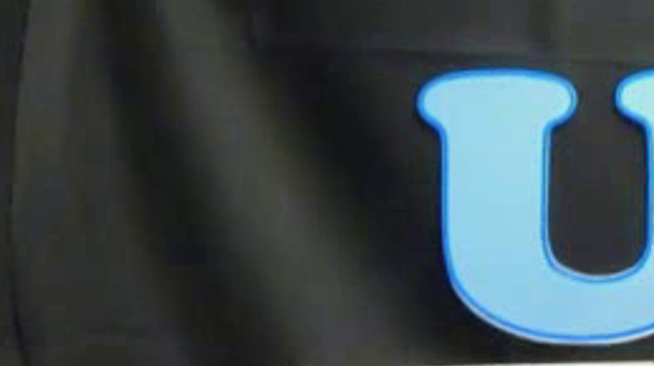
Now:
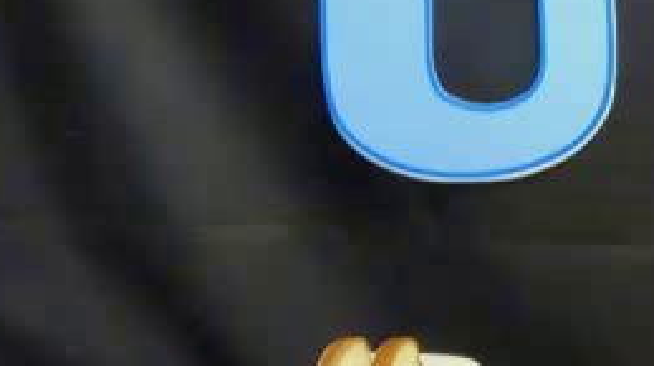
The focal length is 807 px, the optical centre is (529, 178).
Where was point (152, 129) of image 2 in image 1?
[277, 271]
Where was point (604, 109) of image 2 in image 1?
out of view
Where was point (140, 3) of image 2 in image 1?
[266, 150]
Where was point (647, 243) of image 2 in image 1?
out of view
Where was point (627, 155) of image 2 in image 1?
out of view
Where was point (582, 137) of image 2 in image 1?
out of view
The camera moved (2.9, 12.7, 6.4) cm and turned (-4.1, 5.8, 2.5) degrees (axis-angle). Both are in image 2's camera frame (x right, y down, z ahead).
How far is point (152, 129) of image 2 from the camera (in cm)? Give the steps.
In image 1: (277, 271)
Lens distortion: too large to triangulate
Depth by eye ≈ 77.0 cm
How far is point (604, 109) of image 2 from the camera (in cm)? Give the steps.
In image 1: out of view, so can't triangulate
Depth by eye ≈ 74.5 cm
